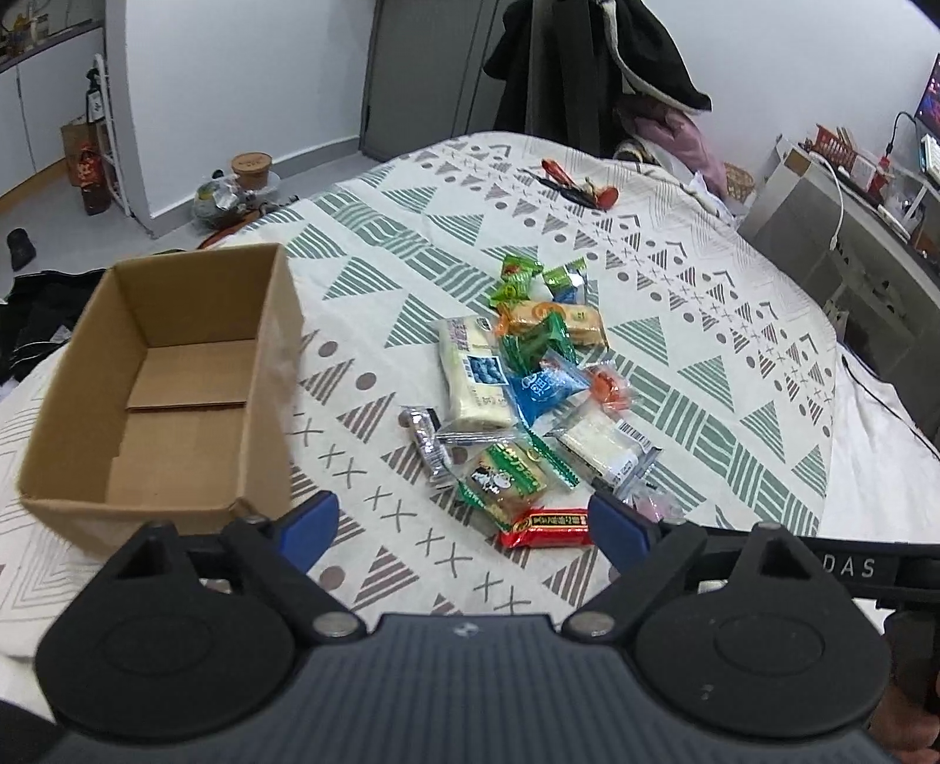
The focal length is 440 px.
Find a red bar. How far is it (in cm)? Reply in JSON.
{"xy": [553, 528], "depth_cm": 26.2}
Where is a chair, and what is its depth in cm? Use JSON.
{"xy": [594, 71], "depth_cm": 61.8}
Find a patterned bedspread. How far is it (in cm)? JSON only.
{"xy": [676, 306], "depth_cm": 47.6}
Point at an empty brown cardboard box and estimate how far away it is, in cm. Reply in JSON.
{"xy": [159, 382], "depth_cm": 29.8}
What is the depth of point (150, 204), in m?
1.01
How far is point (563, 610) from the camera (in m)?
0.24
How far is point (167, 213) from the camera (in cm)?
106.7
